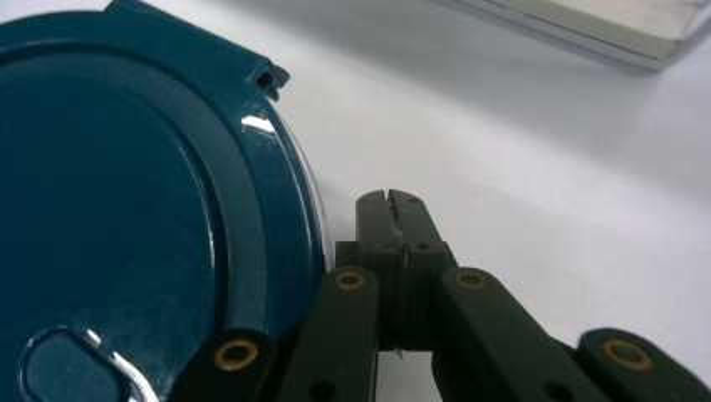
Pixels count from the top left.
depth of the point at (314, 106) 6 in
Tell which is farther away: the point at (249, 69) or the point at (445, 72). the point at (445, 72)
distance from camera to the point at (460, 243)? 5 in
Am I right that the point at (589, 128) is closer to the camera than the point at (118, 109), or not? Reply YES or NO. NO
